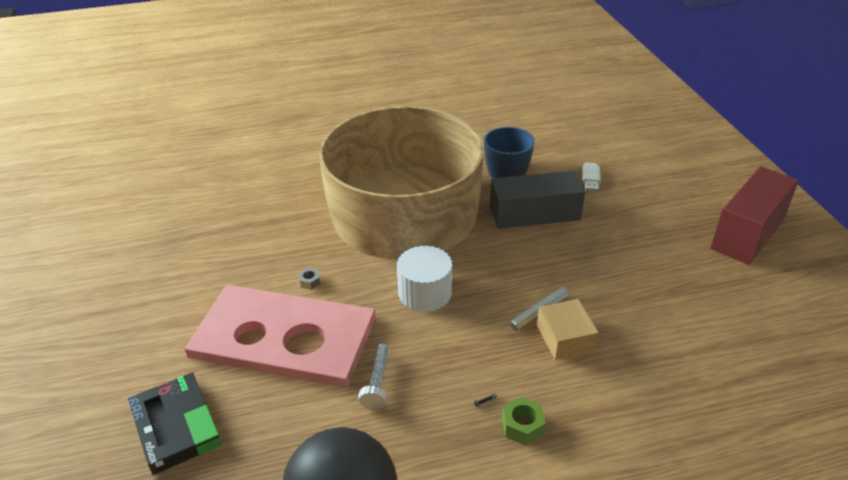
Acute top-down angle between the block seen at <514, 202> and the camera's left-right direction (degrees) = 8
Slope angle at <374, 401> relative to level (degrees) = 90
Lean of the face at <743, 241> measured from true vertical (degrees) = 0
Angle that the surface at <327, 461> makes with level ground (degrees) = 9
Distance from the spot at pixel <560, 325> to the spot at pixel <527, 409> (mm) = 73
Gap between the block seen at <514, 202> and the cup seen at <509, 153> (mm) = 28
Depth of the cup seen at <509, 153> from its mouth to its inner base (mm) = 34
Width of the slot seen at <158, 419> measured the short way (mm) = 11
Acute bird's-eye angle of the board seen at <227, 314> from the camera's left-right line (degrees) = 14
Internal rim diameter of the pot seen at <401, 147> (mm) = 136
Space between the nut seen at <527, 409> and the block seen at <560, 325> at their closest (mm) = 52
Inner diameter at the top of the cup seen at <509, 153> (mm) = 44
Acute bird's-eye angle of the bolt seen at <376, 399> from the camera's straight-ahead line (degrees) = 8
